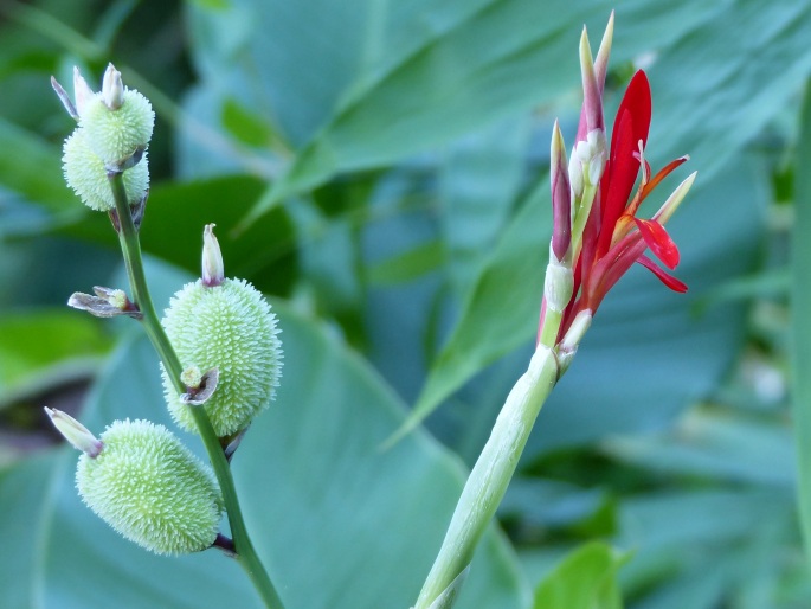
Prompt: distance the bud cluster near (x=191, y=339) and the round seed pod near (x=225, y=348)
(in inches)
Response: 0.3 in

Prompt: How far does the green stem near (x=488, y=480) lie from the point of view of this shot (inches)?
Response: 10.5 in

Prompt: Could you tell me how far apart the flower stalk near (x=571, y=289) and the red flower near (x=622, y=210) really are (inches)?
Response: 0.8 in

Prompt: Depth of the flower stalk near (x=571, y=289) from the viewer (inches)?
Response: 10.7 in

